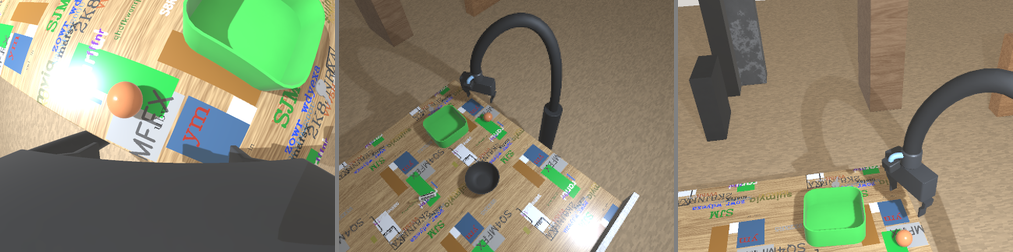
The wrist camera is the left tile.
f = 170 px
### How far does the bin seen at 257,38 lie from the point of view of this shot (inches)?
7.1 inches.

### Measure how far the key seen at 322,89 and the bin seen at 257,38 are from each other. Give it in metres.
0.136 metres.

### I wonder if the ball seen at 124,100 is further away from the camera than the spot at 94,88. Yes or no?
No.

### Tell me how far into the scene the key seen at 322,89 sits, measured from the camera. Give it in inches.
7.0 inches.

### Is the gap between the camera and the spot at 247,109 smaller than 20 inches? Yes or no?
Yes.

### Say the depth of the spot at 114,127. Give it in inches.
8.6 inches.

